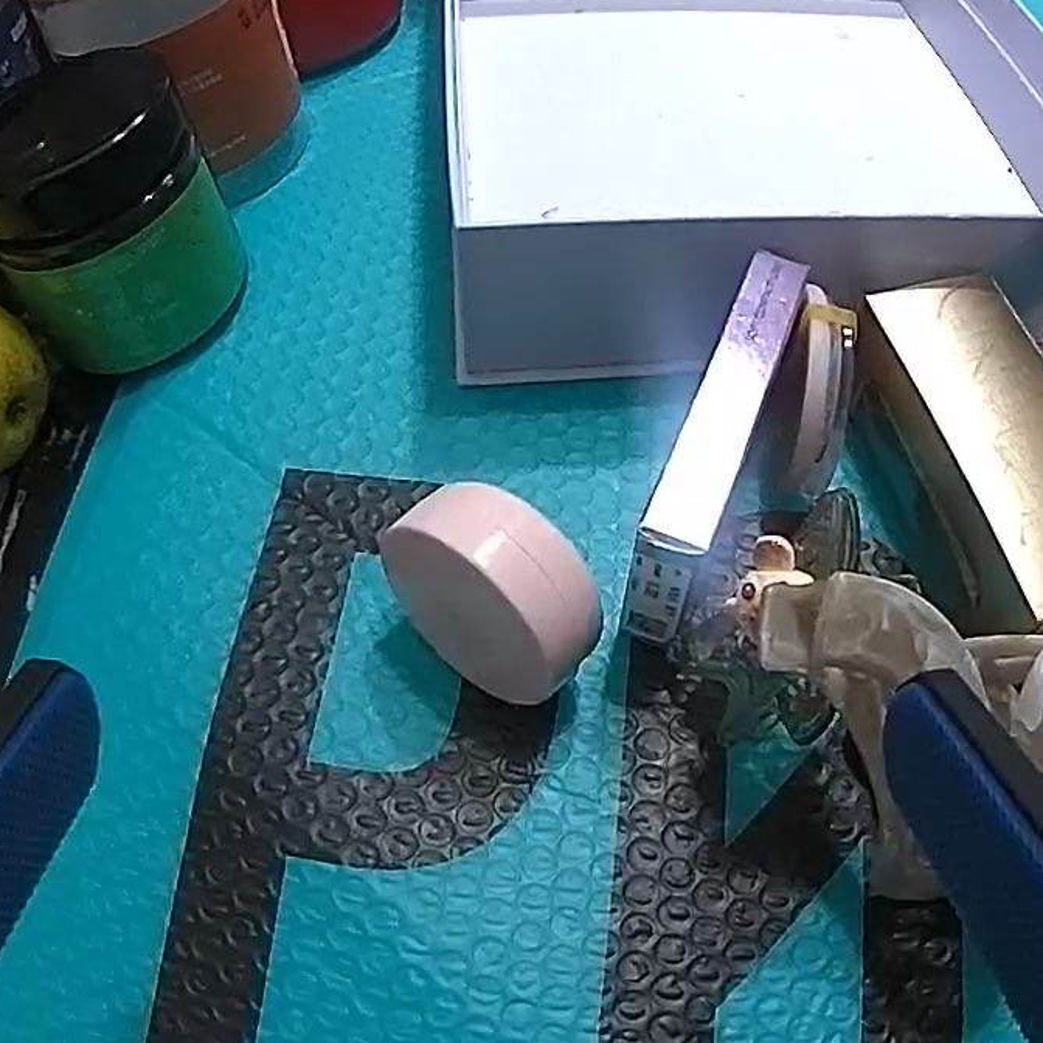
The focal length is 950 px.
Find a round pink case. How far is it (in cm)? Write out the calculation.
Pixel: (491, 610)
Endpoints: (413, 507), (577, 671)
Apparent size = √((577 - 413)² + (671 - 507)²) = 232 px
Real size ≈ 4.8 cm
Distance from the camera = focal length × real size / apparent size = 950 × 4.8 / 232 = 19.7 cm
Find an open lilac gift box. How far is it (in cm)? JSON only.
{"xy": [736, 118], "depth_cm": 34.8}
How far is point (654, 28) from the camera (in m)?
0.389
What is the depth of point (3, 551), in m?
0.251
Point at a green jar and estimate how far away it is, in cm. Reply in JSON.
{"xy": [115, 227], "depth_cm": 24.6}
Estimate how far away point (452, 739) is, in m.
0.211
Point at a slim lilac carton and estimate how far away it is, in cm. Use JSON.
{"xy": [720, 429], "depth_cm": 20.2}
